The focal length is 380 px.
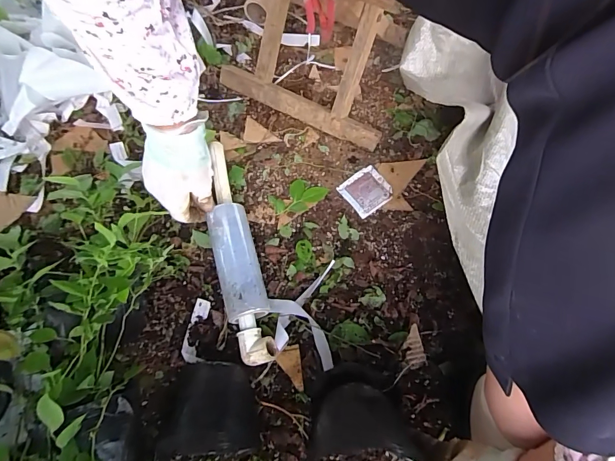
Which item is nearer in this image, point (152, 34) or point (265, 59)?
point (152, 34)

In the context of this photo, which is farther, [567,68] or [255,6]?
[255,6]

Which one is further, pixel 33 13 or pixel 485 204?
pixel 33 13

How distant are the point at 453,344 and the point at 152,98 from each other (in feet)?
1.409

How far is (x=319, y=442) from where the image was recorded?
0.316 meters

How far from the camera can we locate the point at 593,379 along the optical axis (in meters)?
0.168

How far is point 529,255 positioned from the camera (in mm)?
163

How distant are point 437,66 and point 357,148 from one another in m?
0.196

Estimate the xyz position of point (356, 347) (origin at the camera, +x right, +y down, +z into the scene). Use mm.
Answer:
(62, 145, 473)

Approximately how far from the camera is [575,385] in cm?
18.0

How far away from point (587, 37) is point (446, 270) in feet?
1.436

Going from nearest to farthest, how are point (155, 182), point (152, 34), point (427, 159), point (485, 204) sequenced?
1. point (152, 34)
2. point (155, 182)
3. point (485, 204)
4. point (427, 159)

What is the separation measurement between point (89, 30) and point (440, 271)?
0.458 metres

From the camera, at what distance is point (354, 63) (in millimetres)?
545

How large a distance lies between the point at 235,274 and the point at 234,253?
0.096 ft

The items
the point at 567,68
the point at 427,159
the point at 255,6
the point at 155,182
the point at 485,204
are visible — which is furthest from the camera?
the point at 255,6

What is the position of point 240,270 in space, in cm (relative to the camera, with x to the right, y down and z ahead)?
(-8.4, 5.1, 49.4)

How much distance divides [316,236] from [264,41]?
310 mm

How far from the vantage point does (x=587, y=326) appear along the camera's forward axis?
154 millimetres

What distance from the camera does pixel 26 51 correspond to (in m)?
0.613

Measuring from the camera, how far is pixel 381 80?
0.638 metres

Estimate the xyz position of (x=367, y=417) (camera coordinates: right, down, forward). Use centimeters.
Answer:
(5.1, 15.6, 32.0)

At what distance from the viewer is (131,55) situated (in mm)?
343
